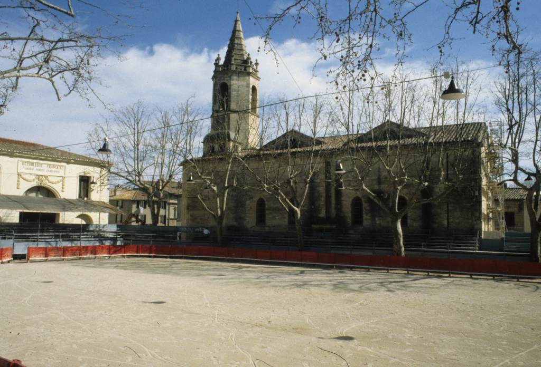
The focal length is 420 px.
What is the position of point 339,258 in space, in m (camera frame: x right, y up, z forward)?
(4.08, -4.46, 25.02)

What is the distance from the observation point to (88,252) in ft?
95.1

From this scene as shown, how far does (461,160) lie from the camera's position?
2591cm

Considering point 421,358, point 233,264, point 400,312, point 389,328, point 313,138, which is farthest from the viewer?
point 313,138

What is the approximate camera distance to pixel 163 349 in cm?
783

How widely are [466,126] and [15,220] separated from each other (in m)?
35.2

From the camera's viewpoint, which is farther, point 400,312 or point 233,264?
point 233,264

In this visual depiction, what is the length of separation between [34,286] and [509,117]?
78.8 ft

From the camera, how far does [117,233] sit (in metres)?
36.3

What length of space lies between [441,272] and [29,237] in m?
27.8

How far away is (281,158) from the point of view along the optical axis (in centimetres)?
3647

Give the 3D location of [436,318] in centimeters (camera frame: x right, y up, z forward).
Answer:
(438, -359, 1118)

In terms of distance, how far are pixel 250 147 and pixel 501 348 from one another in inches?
1072

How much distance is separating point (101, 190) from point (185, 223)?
8698mm

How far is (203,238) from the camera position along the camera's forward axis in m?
38.8

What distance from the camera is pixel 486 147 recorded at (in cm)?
3241

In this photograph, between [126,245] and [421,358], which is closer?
[421,358]

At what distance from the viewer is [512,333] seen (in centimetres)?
965

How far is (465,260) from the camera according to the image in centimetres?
2192

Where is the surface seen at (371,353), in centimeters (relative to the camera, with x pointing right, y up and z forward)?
(187, -315, 781)

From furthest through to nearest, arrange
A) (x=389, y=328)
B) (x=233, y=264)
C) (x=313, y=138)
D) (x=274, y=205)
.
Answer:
(x=274, y=205) → (x=313, y=138) → (x=233, y=264) → (x=389, y=328)

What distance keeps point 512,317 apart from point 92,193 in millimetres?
37714

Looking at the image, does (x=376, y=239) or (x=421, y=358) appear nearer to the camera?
(x=421, y=358)
